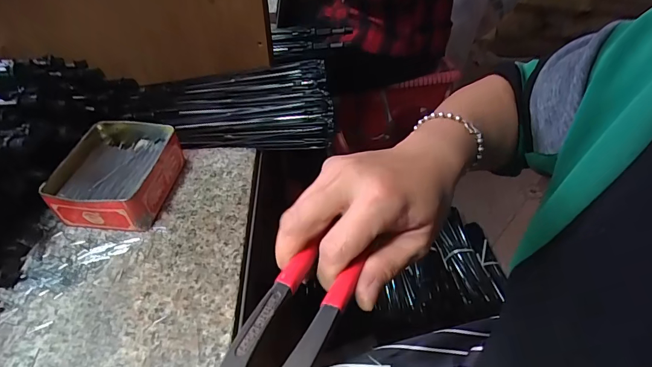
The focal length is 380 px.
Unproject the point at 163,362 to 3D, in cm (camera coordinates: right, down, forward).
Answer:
(-12.9, 14.1, 30.1)

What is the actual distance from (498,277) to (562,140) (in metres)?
0.994

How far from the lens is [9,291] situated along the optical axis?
0.343 m

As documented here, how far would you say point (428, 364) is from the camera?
424 mm

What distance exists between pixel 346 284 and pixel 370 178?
59 millimetres

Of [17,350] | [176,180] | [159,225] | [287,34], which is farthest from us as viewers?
[287,34]

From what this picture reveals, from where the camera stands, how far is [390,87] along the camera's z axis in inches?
43.78

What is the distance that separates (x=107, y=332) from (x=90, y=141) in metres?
0.221

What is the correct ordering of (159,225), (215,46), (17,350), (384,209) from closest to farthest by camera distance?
(384,209), (17,350), (159,225), (215,46)

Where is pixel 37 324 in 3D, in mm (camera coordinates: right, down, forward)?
(-245, 120, 323)

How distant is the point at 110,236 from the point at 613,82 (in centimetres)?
45.2

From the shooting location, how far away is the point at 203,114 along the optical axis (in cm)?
52.1

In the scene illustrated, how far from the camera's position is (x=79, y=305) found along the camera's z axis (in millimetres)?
334

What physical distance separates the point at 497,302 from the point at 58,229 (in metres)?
1.015

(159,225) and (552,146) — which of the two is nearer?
(552,146)

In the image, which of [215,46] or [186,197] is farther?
[215,46]

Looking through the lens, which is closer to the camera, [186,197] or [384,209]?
[384,209]

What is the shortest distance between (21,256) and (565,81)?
0.509 m

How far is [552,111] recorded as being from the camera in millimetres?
309

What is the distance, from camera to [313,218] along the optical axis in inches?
8.12

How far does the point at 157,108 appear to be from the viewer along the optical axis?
533 millimetres

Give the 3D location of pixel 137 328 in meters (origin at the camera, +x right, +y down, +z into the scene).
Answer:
(-0.159, 0.122, 0.320)

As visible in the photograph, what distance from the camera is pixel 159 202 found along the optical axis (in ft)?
1.351
